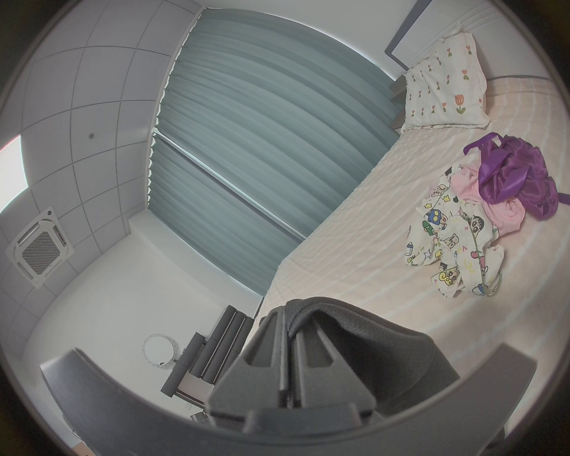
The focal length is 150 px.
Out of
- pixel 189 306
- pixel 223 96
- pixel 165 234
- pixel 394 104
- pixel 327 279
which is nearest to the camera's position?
pixel 327 279

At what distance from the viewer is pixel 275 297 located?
42.95 inches

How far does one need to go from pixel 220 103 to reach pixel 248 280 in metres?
2.55

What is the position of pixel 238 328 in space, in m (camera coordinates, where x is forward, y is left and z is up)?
(2.112, 0.726, -1.584)

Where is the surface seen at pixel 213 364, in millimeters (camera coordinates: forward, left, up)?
(1560, 966, -1855)

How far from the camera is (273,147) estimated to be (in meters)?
1.38

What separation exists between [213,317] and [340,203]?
250.0 centimetres

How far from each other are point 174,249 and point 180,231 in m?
0.33

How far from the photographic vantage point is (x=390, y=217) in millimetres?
530

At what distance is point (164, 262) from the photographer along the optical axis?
2.18 meters

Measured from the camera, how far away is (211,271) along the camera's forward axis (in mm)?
2477

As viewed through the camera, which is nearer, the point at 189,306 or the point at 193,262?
the point at 189,306

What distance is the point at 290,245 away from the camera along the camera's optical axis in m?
1.92

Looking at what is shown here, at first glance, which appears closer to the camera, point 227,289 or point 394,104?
point 394,104

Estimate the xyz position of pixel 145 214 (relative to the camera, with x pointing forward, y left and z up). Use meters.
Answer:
(2.318, 2.670, 0.259)

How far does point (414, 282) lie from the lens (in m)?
0.29

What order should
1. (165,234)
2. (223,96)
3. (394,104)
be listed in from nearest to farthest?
1. (394,104)
2. (223,96)
3. (165,234)

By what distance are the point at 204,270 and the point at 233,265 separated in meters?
0.55

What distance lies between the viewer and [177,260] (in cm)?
225.8

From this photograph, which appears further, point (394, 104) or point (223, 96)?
point (223, 96)

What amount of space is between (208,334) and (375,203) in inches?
108.44

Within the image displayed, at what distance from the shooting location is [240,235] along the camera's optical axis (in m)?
2.05

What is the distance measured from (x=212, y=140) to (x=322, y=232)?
151.2cm
